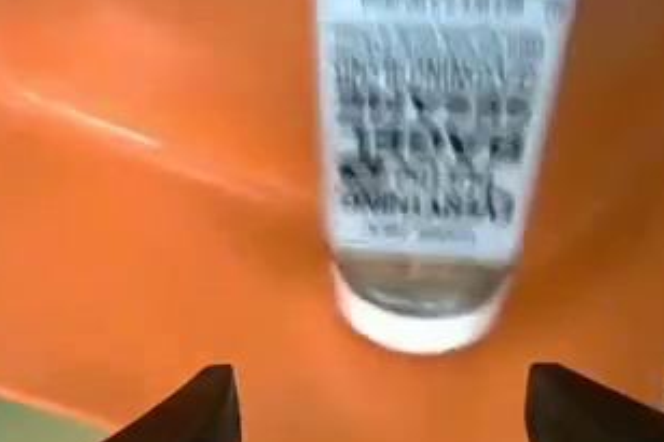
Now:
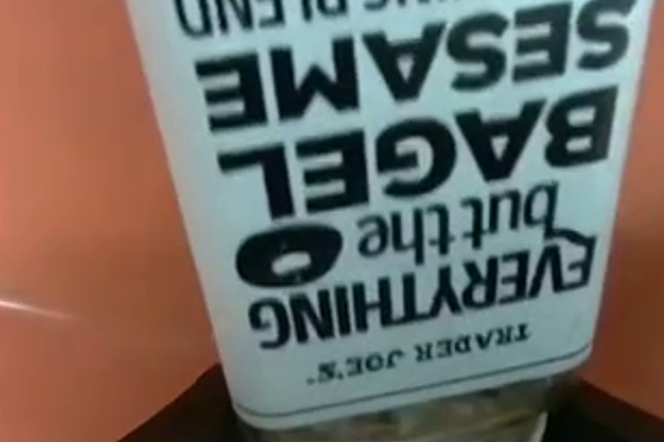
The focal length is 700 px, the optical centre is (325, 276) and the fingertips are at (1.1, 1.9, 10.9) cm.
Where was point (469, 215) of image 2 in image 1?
[448, 172]
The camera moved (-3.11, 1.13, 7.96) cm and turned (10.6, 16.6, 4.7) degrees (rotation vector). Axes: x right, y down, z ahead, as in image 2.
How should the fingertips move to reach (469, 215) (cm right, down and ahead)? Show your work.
Match in image 1: (448, 172)
Lens distortion: small
With the camera's turn undone = (448, 172) rotated by (-10.6, -16.6, -4.7) degrees = (240, 302)
Parallax in x = 240 − 469 = -229 px
Pixels from centre = 240 − 325 = -85 px
Depth = (focal length × move right − pixels from centre × move ahead) ÷ parallax = (700 × (-3.11) − (-85) × 7.96) ÷ (-229) = (-2177 − (-676.6)) ÷ (-229) = -1500.4 ÷ (-229) = 6.6 cm
Right of the camera = (x − centre x) × depth ÷ focal length = (469 − 325) × 6.6 ÷ 700 = 1.4 cm
Down from the camera = (y − centre y) × depth ÷ focal length = (215 − 276) × 6.6 ÷ 700 = -0.6 cm
Offset = (right, down, depth) − fingertips = (1.4, -0.6, 6.6) − (1.1, 1.9, 10.9) = (0.3, -2.5, -4.3) cm
If I closed now, would that point be between the fingertips? no
